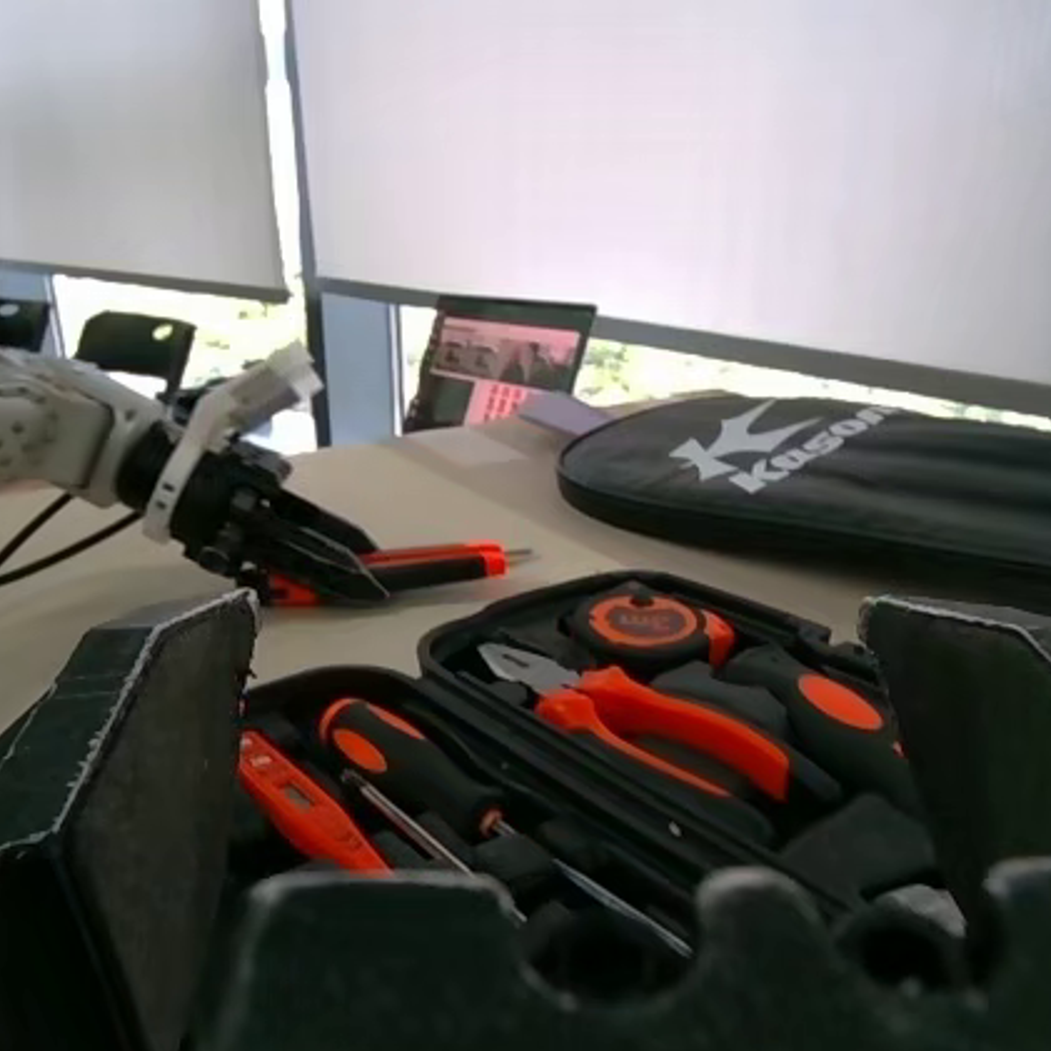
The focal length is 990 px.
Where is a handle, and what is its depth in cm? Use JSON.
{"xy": [368, 737], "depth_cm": 32.7}
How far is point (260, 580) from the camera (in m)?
0.478
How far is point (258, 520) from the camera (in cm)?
45.9
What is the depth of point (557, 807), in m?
0.296
